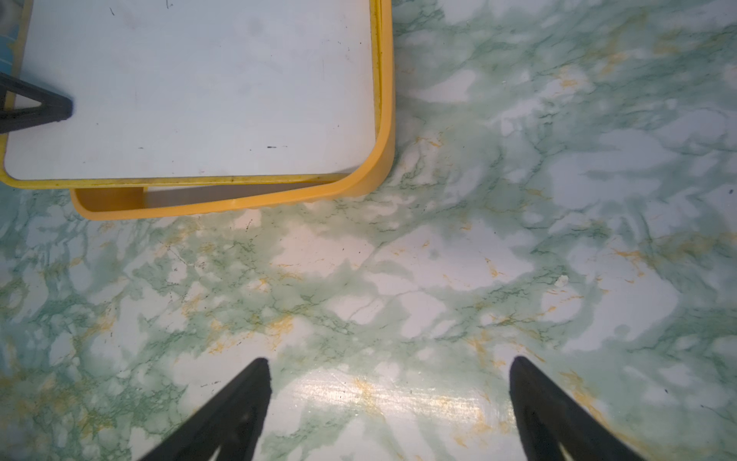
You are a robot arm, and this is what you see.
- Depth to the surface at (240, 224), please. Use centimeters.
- Roughly 28.6cm
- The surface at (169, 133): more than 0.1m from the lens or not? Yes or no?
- Yes
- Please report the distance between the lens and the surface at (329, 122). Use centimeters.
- Roughly 18.6cm
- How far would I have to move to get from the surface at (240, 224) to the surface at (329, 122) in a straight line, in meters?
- Roughly 0.170m
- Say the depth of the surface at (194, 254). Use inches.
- Roughly 11.7in
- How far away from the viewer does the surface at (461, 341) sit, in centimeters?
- Roughly 21.7cm
